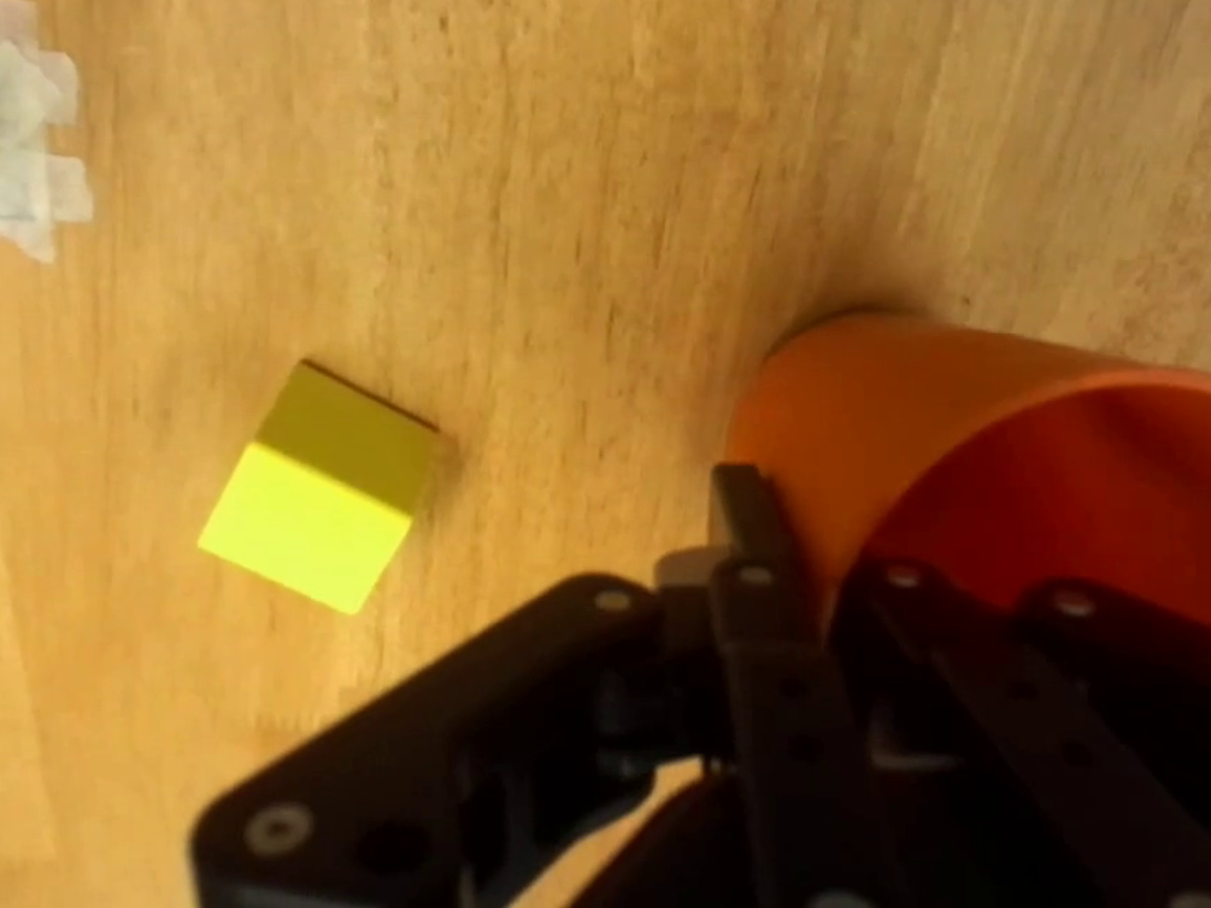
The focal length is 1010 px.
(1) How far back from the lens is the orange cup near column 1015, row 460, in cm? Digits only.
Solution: 20.2
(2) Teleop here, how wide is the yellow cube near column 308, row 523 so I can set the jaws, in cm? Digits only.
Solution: 3.3
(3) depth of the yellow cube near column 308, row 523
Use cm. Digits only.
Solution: 19.4
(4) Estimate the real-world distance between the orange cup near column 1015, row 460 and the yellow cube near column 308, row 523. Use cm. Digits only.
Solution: 13.9
